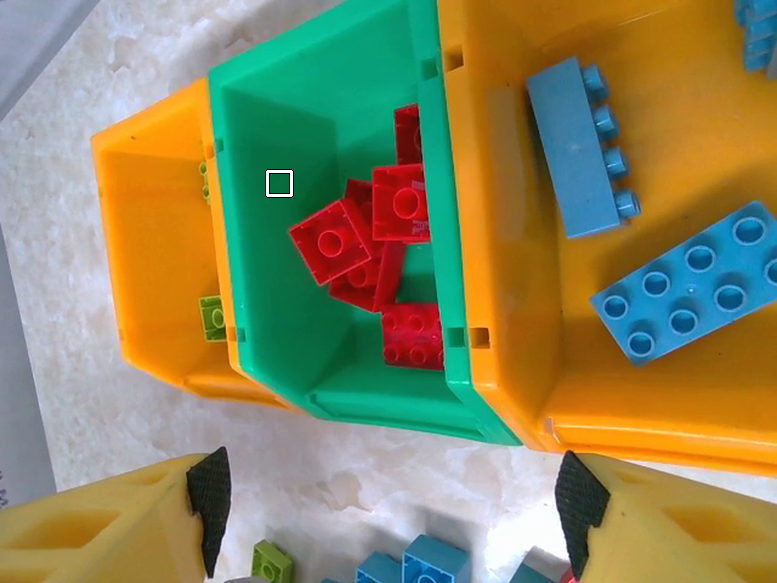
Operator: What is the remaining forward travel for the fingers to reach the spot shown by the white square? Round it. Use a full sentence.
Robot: Only counting the approach direction, the spot shown by the white square is forward of the fingertip plane by 17 cm.
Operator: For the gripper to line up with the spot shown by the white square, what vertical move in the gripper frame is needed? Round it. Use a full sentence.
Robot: The gripper's vertical error to the spot shown by the white square, expressed in its own frame, is 2 cm up.
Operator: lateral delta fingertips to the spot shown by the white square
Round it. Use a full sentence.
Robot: Measured sideways from the fingers, the position of the spot shown by the white square is 5 cm left.
